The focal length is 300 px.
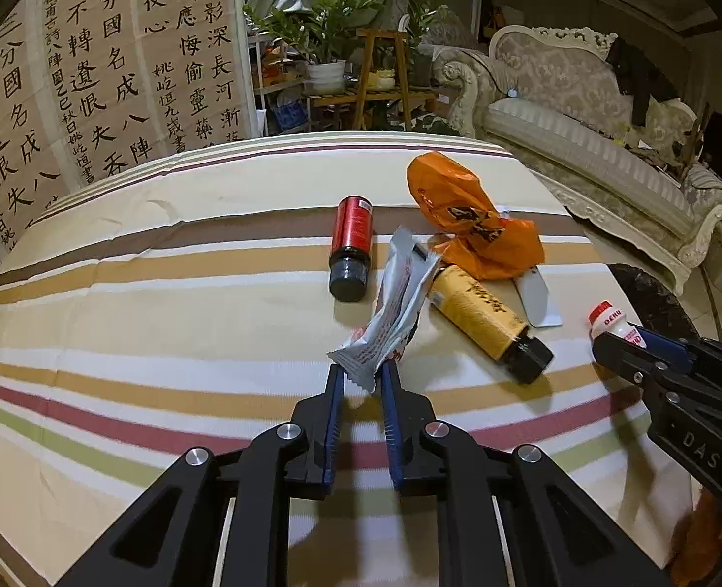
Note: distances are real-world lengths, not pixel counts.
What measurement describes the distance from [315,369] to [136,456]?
0.336 ft

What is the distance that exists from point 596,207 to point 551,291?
149.6cm

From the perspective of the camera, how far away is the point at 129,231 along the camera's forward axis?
0.209 m

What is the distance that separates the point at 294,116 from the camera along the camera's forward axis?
4.008 ft

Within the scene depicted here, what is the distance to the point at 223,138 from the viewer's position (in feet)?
2.717

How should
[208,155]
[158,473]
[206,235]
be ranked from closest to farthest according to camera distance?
[158,473], [206,235], [208,155]

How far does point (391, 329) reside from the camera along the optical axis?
0.394 ft

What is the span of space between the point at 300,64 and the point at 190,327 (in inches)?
53.80

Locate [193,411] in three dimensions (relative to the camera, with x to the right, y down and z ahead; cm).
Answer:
(-7.8, 5.4, 11.6)

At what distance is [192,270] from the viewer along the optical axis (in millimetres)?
175

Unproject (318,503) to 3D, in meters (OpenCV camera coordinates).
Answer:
(-0.017, 0.081, 0.095)

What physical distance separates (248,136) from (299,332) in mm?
1007

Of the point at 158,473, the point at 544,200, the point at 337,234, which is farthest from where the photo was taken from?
the point at 544,200

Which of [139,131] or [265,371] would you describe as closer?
[265,371]

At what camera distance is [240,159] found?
0.288m

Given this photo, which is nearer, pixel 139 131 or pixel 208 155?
pixel 208 155

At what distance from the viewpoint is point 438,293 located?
144 millimetres

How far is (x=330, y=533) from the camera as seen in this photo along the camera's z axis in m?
0.087

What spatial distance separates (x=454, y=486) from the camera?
5.6 centimetres

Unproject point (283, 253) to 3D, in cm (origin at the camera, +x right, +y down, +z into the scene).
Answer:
(-4.8, -2.5, 18.4)

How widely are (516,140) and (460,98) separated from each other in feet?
1.188

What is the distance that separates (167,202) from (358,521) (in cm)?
29.2

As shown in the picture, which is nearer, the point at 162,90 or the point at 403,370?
the point at 403,370
